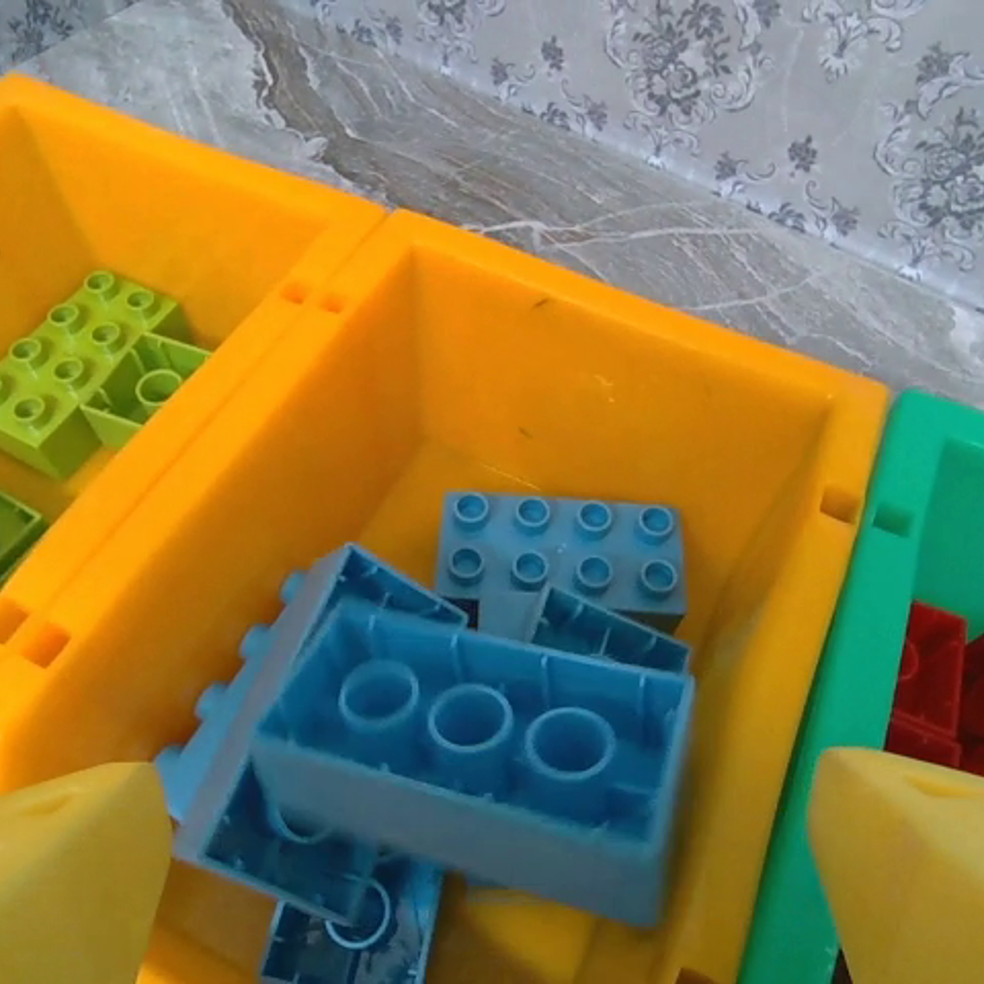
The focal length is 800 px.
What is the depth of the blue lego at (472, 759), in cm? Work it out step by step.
Physical size ≈ 6.9 cm
Edges: (265, 714), (675, 803)
Size in the image = √((675 − 265)² + (803 − 714)²) = 420 px
Distance from the camera = focal length × physical size / size in the image = 800 × 6.9 / 420 = 13.1 cm
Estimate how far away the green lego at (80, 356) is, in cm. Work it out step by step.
Physical size ≈ 6.3 cm
Edges: (6, 450), (138, 285)
Size in the image = √((138 − 6)² + (450 − 285)²) = 211 px
Distance from the camera = focal length × physical size / size in the image = 800 × 6.3 / 211 = 23.9 cm
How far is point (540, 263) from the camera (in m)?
0.181
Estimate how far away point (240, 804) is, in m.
0.137
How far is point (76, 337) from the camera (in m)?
0.243
